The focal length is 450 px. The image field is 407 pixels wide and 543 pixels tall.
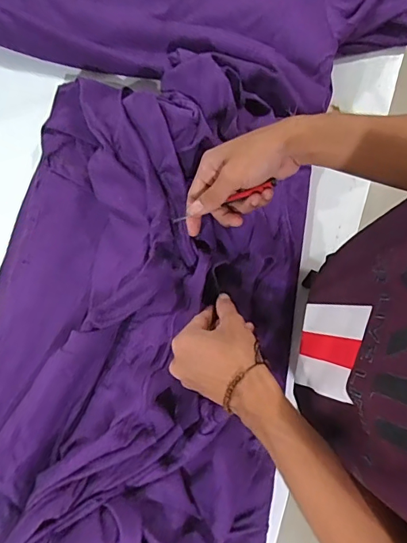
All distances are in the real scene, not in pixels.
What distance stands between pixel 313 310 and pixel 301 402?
0.094m

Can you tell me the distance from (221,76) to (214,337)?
309 mm

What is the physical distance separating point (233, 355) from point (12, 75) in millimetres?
490

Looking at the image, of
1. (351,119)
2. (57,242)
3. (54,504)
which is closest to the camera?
(351,119)

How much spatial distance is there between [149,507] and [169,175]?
13.90 inches

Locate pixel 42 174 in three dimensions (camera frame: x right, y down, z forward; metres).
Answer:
(-0.196, -0.124, 0.589)

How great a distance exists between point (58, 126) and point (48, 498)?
0.417 m

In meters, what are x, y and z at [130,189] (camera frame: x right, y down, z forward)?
(-0.081, -0.096, 0.529)

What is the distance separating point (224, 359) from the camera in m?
0.427

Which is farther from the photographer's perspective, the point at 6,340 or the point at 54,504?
the point at 6,340

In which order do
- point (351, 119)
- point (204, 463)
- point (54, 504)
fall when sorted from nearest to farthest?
point (351, 119)
point (54, 504)
point (204, 463)

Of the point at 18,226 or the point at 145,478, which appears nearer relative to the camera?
the point at 145,478

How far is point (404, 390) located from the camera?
0.872 ft

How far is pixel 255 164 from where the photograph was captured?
1.422 feet

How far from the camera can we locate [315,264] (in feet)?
1.856

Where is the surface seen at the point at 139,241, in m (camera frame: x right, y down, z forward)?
(-0.069, -0.036, 0.520)

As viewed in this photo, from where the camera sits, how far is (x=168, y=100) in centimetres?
52.9

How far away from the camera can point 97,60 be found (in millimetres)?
612

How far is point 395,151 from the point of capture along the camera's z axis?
410mm

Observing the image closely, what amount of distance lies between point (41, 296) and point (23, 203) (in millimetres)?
124

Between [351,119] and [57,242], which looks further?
[57,242]

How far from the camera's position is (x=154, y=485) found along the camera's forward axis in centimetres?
49.9

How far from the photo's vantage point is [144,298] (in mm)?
515
